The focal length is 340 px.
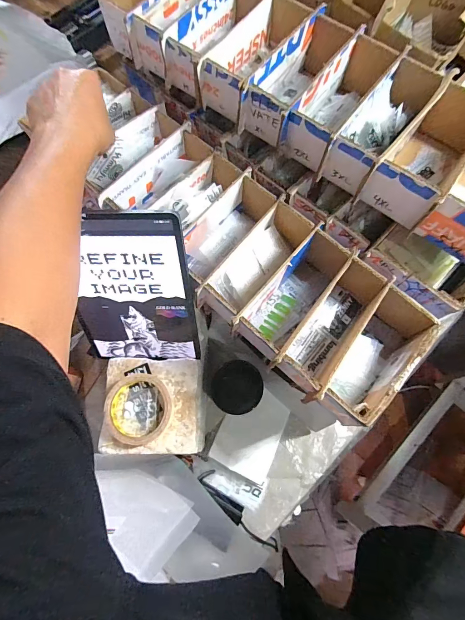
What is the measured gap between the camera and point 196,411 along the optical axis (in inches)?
19.28

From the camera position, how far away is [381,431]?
4.032ft

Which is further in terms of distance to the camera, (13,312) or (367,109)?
(367,109)

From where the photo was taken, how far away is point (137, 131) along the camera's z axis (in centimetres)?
49.4

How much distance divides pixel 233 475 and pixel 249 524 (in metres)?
0.07

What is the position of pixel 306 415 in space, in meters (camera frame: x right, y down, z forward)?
(0.128, 0.183, 0.586)

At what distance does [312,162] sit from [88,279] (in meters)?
0.32

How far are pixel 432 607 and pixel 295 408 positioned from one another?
0.952 feet

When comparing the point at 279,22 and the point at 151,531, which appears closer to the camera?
the point at 151,531

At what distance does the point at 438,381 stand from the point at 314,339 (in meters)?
0.99

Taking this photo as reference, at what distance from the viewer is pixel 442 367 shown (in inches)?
46.37

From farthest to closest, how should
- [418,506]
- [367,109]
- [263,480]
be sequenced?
[418,506] > [263,480] > [367,109]

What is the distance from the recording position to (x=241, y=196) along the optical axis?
1.610ft

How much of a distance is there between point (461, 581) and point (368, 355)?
0.29m

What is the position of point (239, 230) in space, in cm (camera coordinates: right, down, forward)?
(0.9, -11.5, 48.7)

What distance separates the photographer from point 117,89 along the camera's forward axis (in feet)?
1.74

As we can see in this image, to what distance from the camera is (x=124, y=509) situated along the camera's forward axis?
44.0cm

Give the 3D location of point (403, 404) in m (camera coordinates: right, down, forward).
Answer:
(0.646, 0.357, 1.280)

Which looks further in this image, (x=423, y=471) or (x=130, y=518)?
(x=423, y=471)

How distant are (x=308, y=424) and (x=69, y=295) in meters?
0.45

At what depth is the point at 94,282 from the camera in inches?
16.45

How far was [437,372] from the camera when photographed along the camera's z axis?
1.20 metres

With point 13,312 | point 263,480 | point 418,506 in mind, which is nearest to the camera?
point 13,312
